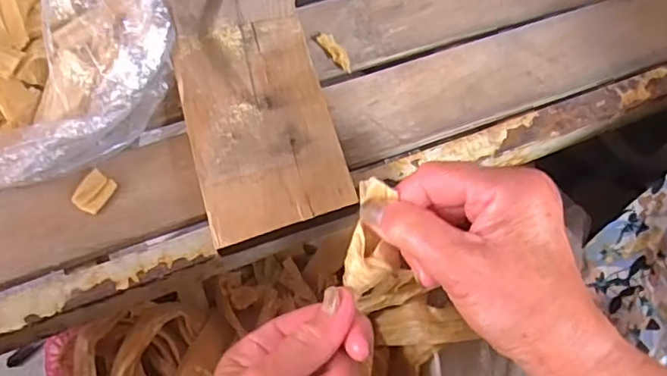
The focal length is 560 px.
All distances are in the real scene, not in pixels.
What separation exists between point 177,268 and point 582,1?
1.107 ft

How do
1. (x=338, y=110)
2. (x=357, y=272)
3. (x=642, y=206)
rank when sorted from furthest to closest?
1. (x=642, y=206)
2. (x=338, y=110)
3. (x=357, y=272)

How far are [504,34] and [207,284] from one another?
0.966ft

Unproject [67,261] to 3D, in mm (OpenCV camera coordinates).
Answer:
(-154, 42, 324)

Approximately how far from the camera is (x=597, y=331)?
0.22 metres

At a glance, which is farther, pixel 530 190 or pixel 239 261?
pixel 239 261

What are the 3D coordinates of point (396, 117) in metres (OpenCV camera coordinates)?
(0.041, -0.046, 0.366)

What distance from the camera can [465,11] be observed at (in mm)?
407

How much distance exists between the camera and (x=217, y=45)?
360 mm

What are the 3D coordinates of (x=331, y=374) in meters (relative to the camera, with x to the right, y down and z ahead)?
(-0.001, 0.081, 0.244)

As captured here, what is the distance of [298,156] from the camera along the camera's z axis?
332 mm

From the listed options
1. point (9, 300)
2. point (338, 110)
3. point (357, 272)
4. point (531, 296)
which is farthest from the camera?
point (338, 110)

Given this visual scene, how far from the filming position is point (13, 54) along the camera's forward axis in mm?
334

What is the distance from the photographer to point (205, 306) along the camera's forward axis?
0.45m

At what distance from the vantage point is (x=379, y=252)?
0.863ft

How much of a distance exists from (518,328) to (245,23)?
10.06 inches

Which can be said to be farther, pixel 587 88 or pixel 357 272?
pixel 587 88

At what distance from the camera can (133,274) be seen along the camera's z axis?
0.32 meters

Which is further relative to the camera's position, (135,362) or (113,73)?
(135,362)

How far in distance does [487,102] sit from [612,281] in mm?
164

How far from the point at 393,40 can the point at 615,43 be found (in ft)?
0.51

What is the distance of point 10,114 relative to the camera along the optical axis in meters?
0.33

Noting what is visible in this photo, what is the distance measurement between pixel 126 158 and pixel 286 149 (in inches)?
4.02
